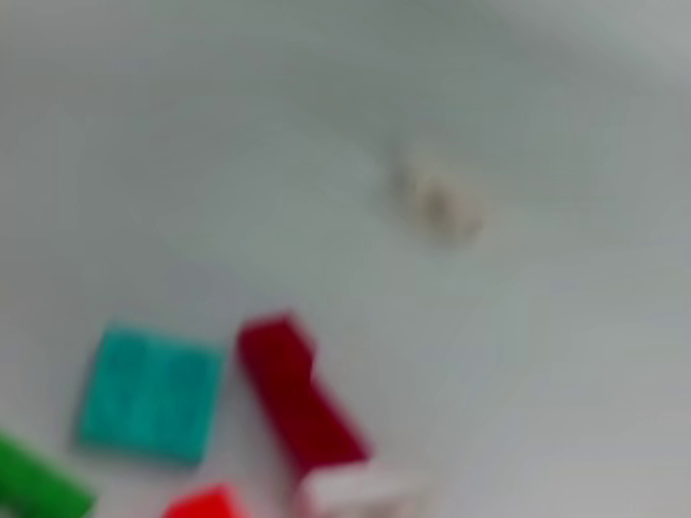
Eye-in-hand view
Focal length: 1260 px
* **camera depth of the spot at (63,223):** 35.1 centimeters
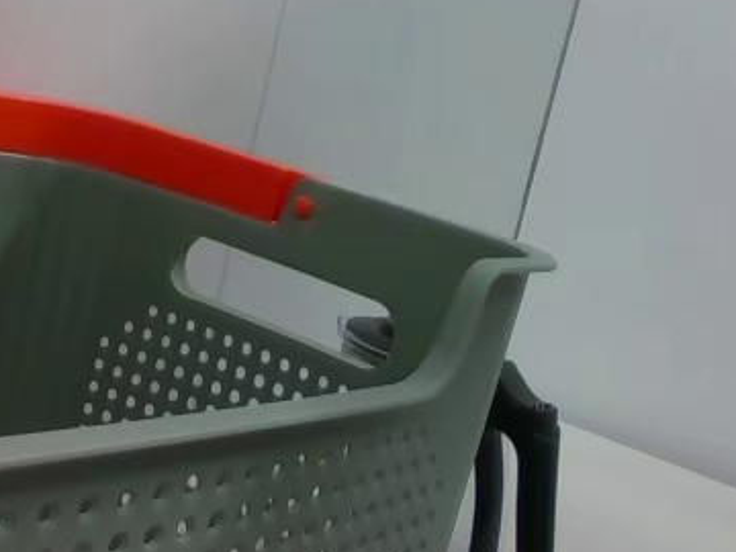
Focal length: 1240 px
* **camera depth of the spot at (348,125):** 75.1 centimeters
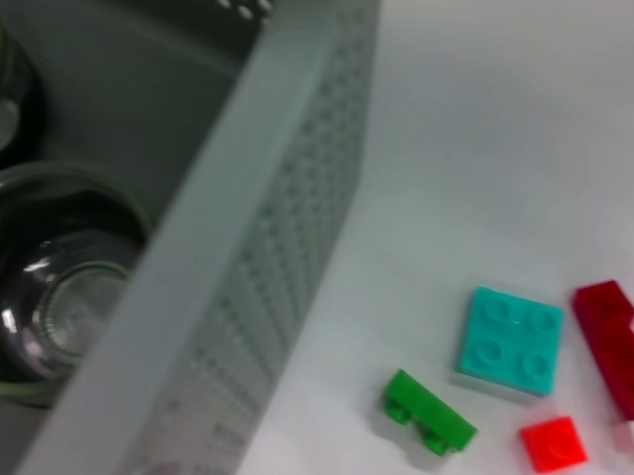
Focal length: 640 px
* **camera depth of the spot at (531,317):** 23.0 centimeters
